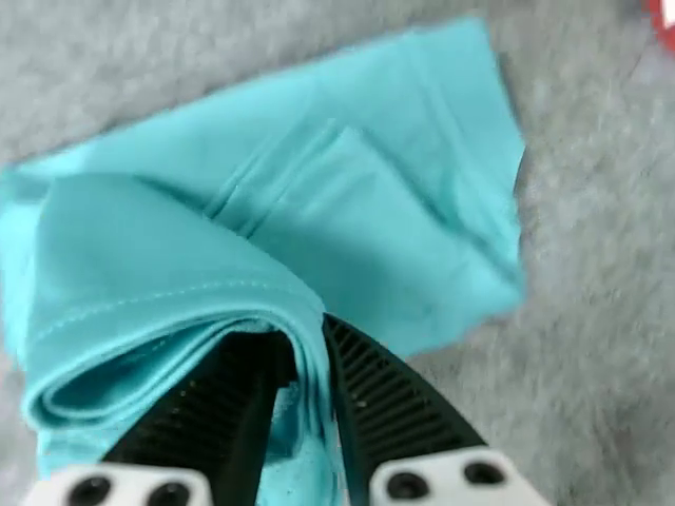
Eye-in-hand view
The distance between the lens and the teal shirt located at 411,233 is 18.1cm.
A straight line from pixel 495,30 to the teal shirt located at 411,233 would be 9.0cm long.
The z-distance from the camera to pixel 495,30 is 19.3cm.
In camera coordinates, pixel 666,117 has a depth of 20.6cm.
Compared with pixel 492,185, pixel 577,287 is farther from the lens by 3.0cm.
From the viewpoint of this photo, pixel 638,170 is 20.8cm away.
